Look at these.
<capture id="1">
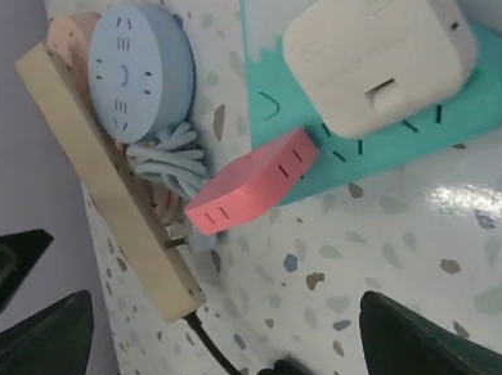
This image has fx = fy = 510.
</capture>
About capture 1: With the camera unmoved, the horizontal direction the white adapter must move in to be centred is left.
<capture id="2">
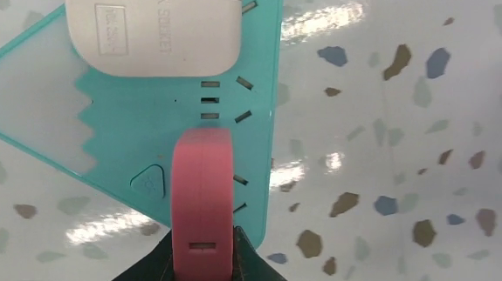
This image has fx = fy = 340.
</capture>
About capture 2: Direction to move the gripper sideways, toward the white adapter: left.
